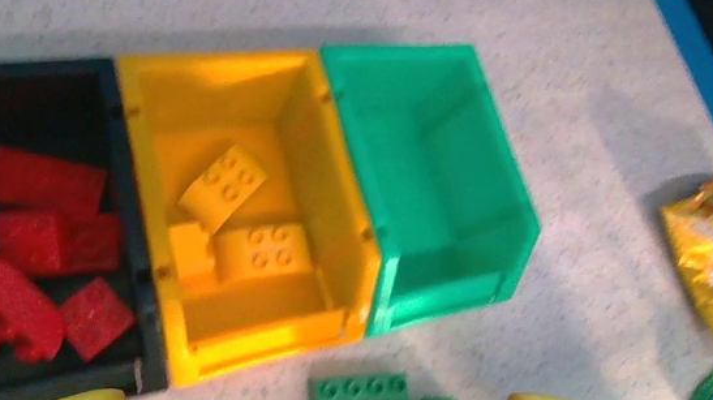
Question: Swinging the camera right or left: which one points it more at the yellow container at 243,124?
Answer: Left

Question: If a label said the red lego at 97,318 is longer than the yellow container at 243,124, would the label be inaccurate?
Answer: Yes

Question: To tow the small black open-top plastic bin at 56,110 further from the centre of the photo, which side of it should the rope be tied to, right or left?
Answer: Left

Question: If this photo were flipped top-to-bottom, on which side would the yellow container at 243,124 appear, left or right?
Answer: Left

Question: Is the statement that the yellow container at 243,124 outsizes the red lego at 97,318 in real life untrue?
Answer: No

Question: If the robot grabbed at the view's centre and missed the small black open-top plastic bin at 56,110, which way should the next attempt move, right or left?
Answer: Left

